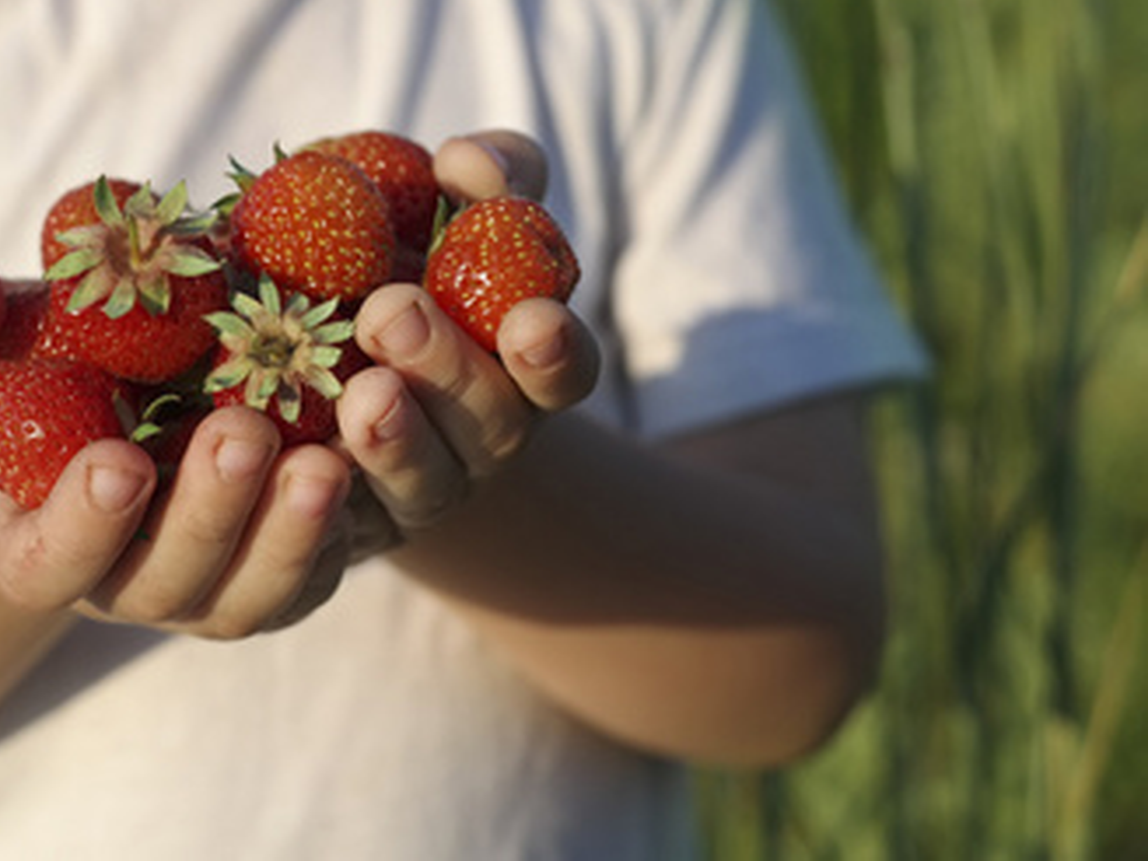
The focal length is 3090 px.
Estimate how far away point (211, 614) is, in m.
0.644
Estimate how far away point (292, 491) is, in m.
0.606
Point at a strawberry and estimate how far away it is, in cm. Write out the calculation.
Pixel: (134, 285)
Edge pixels: (113, 372), (152, 194)
Size in pixels = sqrt((152 - 113)^2 + (372 - 194)^2) = 182 px
Real size: about 3.7 cm
Distance = focal length * real size / size in pixels = 3090 * 3.7 / 182 = 62.8 cm
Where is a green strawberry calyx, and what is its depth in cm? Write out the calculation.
Pixel: (134, 250)
Edge pixels: (47, 278), (211, 215)
Size in pixels = sqrt((211 - 47)^2 + (278 - 215)^2) = 176 px
Real size: about 3.6 cm
Distance = focal length * real size / size in pixels = 3090 * 3.6 / 176 = 63.2 cm
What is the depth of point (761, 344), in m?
0.826
